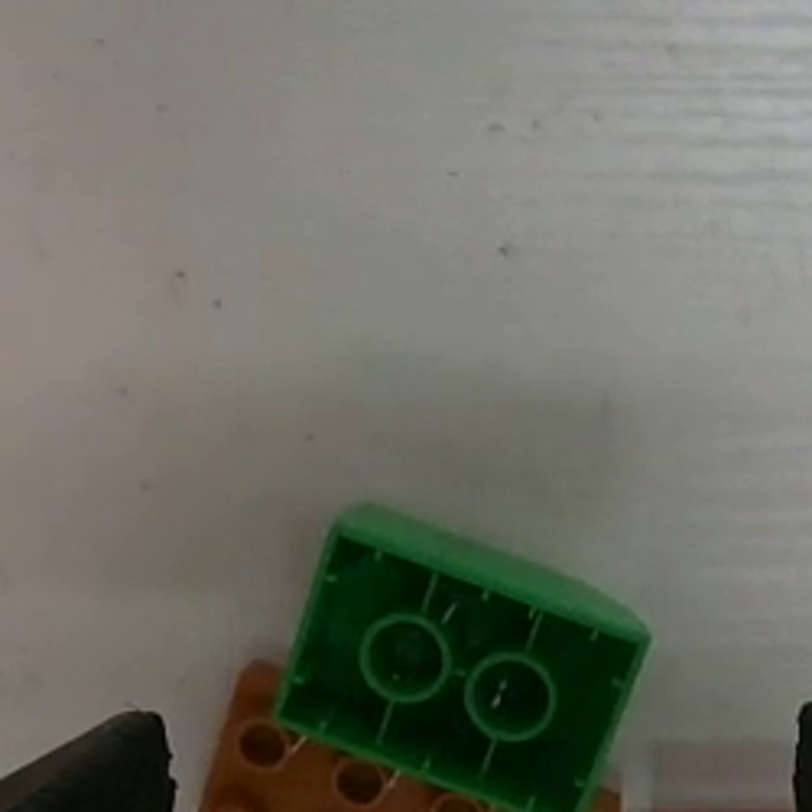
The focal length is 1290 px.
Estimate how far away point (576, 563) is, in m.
0.199
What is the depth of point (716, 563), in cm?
19.7
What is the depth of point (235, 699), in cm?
20.1
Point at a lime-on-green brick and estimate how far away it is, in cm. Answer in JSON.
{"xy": [459, 664], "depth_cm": 18.5}
